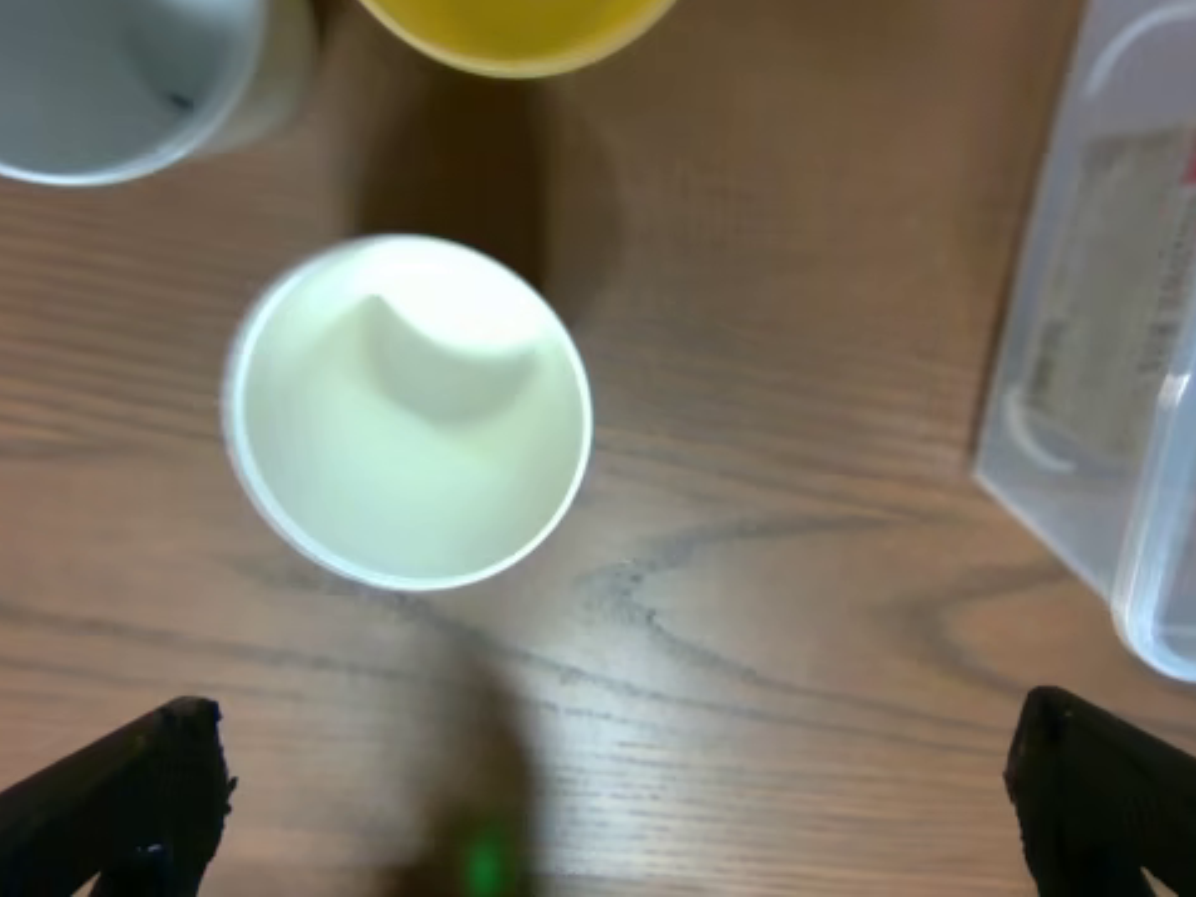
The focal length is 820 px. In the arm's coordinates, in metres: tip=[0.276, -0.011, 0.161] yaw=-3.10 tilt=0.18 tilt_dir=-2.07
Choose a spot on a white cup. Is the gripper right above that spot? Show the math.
White cup: pixel (408, 385)
Where the gripper would land: (547, 391)
Offset right in the picture ≈ -0.043 m
Offset up in the picture ≈ 0.003 m
Picture right, in the arm's axes = (cos(yaw), sin(yaw)) = (cos(-3.10), sin(-3.10)) = (-0.999, -0.042)
Picture up, in the arm's axes = (-sin(yaw), cos(yaw)) = (0.042, -0.999)
Move = offset right * picture right + offset up * picture up = -0.043 * (-0.999, -0.042) + 0.003 * (0.042, -0.999) = (0.043, -0.001) m
Target = tip + move = (0.276, -0.011) + (0.043, -0.001) = (0.319, -0.012) m
Length of the move = sqrt(0.043^2 + (-0.001)^2) = 0.043 m
Lined up (within 0.02 m)? 0.043 >= 0.02, so no
